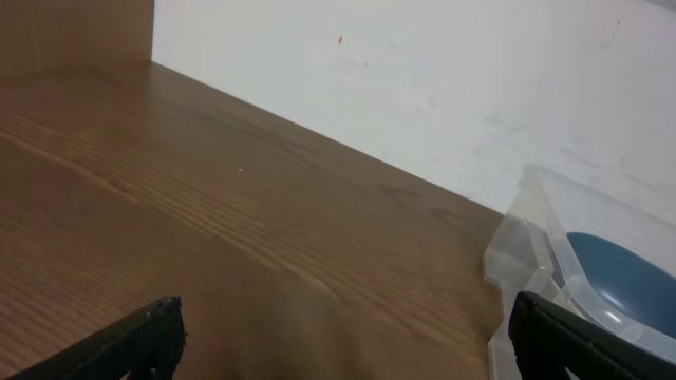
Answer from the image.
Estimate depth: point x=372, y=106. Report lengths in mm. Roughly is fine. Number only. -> 592
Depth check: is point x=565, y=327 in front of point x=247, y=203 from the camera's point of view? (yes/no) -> yes
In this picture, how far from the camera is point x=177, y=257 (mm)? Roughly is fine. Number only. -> 304
